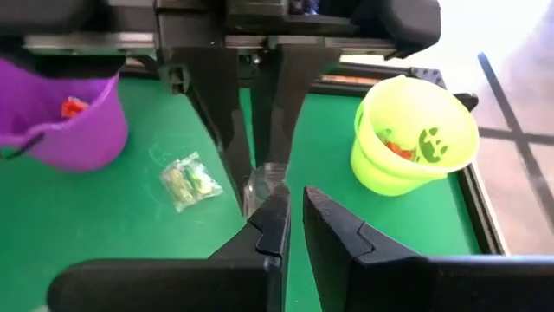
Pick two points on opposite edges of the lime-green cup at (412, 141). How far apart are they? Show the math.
Real span: about 14.6 cm
Edges: (387, 79), (428, 181)
Apparent span = sqrt((428 - 387)^2 + (181 - 79)^2) = 110 px
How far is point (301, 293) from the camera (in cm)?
34.5
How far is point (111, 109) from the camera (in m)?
0.344
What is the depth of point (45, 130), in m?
0.276
